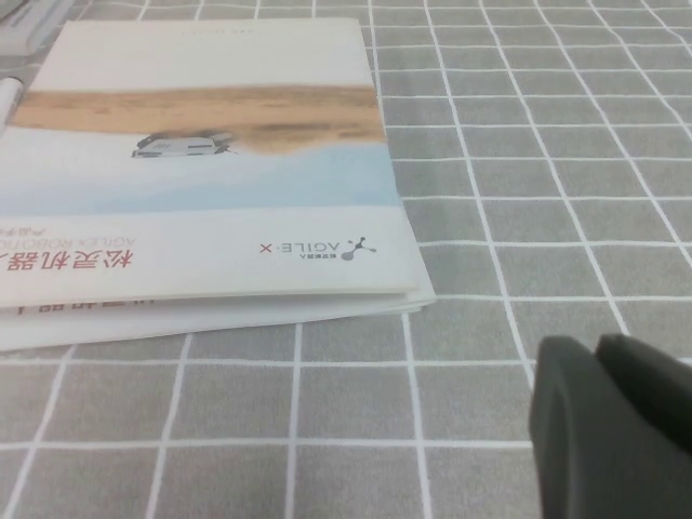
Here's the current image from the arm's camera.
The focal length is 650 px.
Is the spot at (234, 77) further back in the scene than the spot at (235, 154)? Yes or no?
yes

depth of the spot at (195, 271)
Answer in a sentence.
Measured from the camera, the spot at (195, 271) is 0.284 m away.

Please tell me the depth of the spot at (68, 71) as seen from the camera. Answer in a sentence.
The z-distance from the camera to the spot at (68, 71) is 0.417 m.

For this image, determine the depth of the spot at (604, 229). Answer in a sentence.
The range from the camera to the spot at (604, 229) is 0.338 m.

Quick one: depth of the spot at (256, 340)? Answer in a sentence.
The depth of the spot at (256, 340) is 0.284 m.

